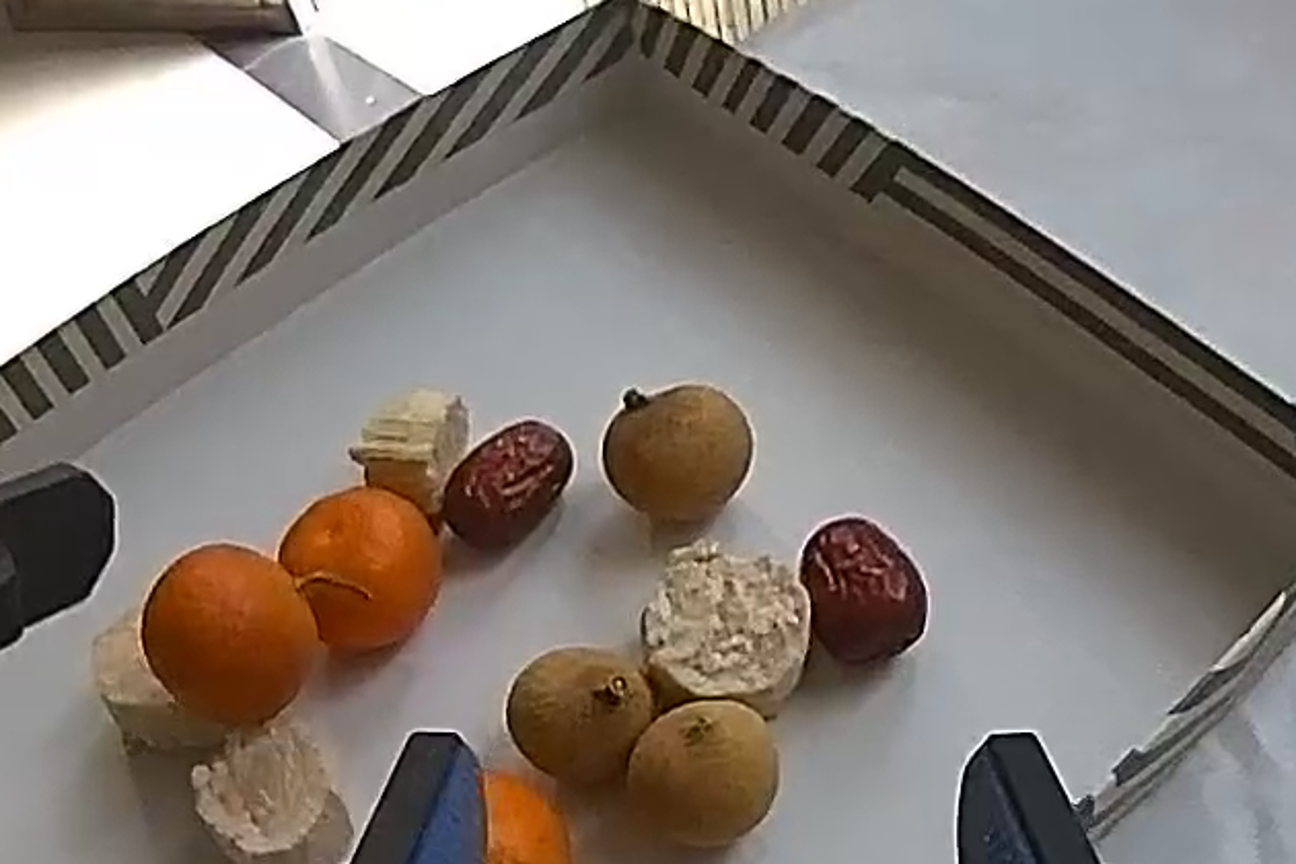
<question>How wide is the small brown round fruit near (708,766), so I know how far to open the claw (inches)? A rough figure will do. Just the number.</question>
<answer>1</answer>
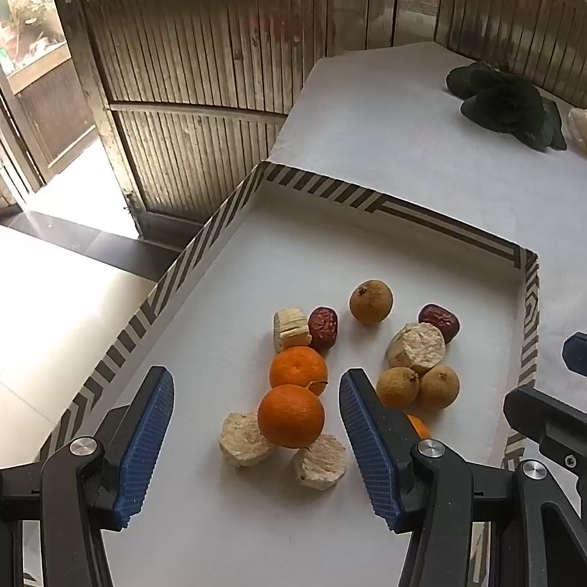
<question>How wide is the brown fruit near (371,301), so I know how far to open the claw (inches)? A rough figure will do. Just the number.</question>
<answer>1</answer>
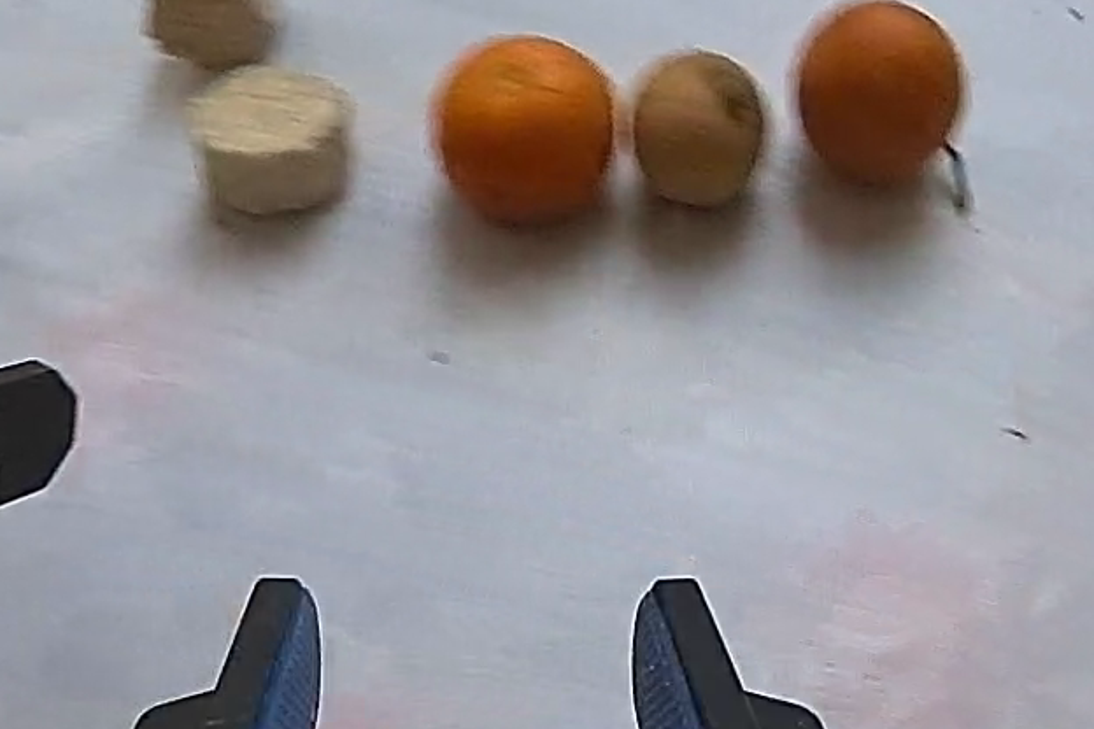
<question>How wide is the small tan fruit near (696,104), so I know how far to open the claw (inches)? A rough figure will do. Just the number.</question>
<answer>1</answer>
